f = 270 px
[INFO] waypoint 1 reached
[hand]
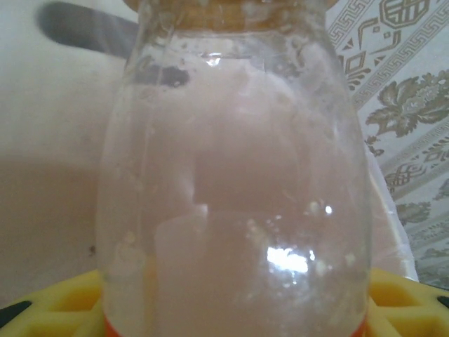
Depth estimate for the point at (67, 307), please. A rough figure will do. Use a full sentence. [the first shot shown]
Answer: Relative to the camera, the point at (67, 307) sits at a depth of 62 mm.
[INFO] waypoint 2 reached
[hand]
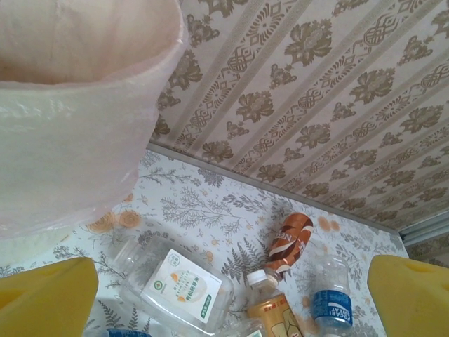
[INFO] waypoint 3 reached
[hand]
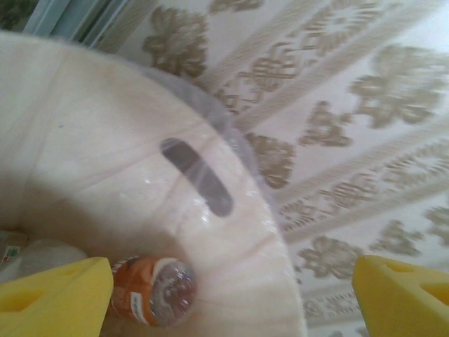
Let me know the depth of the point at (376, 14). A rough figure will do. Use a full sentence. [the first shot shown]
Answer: The estimated depth of the point at (376, 14) from the camera is 176 mm.
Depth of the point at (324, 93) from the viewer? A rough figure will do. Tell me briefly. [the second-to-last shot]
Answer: The scene depth at the point at (324, 93) is 457 mm.
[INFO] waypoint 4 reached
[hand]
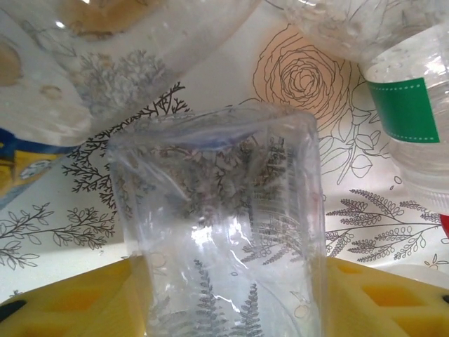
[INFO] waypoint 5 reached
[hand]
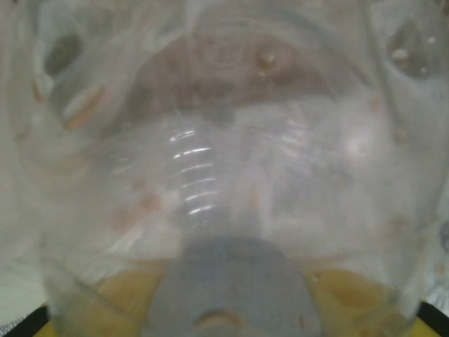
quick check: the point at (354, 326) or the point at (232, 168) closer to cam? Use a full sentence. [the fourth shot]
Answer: Of the point at (354, 326) and the point at (232, 168), the one in front from the camera's view is the point at (354, 326).
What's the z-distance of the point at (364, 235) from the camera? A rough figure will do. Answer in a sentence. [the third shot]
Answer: The distance from the camera to the point at (364, 235) comes out to 285 mm.
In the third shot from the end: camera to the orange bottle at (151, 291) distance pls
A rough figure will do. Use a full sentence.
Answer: Seen from the camera, the orange bottle at (151, 291) lies at a depth of 221 mm.
